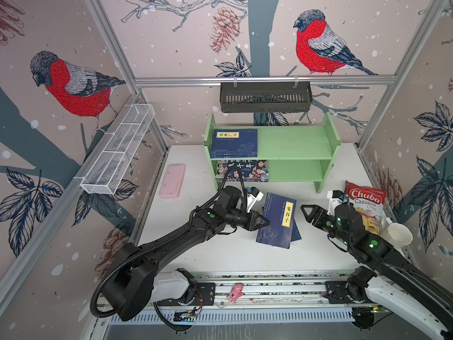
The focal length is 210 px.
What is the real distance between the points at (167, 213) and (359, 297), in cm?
82.0
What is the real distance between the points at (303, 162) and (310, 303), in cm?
55.9
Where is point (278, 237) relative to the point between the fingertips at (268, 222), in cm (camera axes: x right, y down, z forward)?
3.6, 5.2, -1.1
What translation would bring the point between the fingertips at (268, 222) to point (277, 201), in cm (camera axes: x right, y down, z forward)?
3.4, -7.9, 0.9
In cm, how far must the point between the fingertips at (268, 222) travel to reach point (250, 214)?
10.6
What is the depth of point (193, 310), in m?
0.72
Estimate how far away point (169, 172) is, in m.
1.08
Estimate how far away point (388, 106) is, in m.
1.02
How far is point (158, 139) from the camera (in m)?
1.19
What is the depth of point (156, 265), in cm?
43.1
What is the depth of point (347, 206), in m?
0.61
